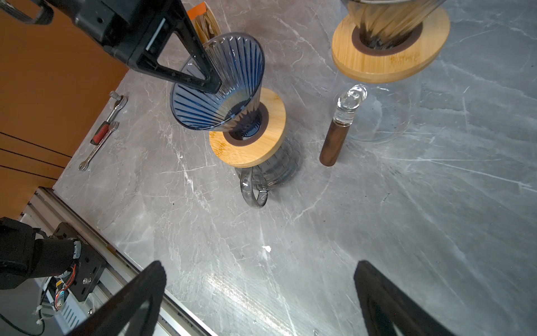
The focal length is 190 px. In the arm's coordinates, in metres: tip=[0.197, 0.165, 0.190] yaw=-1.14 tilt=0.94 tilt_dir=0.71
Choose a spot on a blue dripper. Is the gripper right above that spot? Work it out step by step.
Blue dripper: at (238, 66)
Where the gripper would land: (308, 259)
Gap right in the image: about -0.035 m
Gap up in the image: about 0.177 m
Image right, in the arm's axes = (cos(yaw), sin(yaw)) = (cos(-1.14), sin(-1.14)) = (0.418, -0.909)
Image up, in the arm's axes = (-sin(yaw), cos(yaw)) = (0.909, 0.418)
Move = gap right * image right + gap up * image up = -0.035 * (0.418, -0.909) + 0.177 * (0.909, 0.418) = (0.146, 0.106) m
Target = tip + move = (0.197, 0.165) + (0.146, 0.106) = (0.343, 0.271) m
Distance to move = sqrt(0.146^2 + 0.106^2) = 0.180 m
Lined up (within 0.02 m)? 0.180 >= 0.02, so no
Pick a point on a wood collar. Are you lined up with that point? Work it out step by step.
Wood collar: at (261, 146)
Where the gripper would land: (308, 259)
Gap right in the image: about -0.026 m
Gap up in the image: about 0.109 m
Image right, in the arm's axes = (cos(yaw), sin(yaw)) = (cos(-1.14), sin(-1.14)) = (0.418, -0.909)
Image up, in the arm's axes = (-sin(yaw), cos(yaw)) = (0.909, 0.418)
Move = gap right * image right + gap up * image up = -0.026 * (0.418, -0.909) + 0.109 * (0.909, 0.418) = (0.088, 0.069) m
Target = tip + move = (0.197, 0.165) + (0.088, 0.069) = (0.285, 0.234) m
Distance to move = sqrt(0.088^2 + 0.069^2) = 0.112 m
Lined up (within 0.02 m)? 0.112 >= 0.02, so no
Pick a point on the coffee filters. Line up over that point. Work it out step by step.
Coffee filters: at (207, 27)
Where the gripper would land: (308, 259)
Gap right in the image: about -0.143 m
Gap up in the image: about 0.386 m
Image right, in the arm's axes = (cos(yaw), sin(yaw)) = (cos(-1.14), sin(-1.14)) = (0.418, -0.909)
Image up, in the arm's axes = (-sin(yaw), cos(yaw)) = (0.909, 0.418)
Move = gap right * image right + gap up * image up = -0.143 * (0.418, -0.909) + 0.386 * (0.909, 0.418) = (0.291, 0.291) m
Target = tip + move = (0.197, 0.165) + (0.291, 0.291) = (0.488, 0.456) m
Distance to move = sqrt(0.291^2 + 0.291^2) = 0.412 m
Lined up to begin with (within 0.02 m)? 0.412 >= 0.02, so no
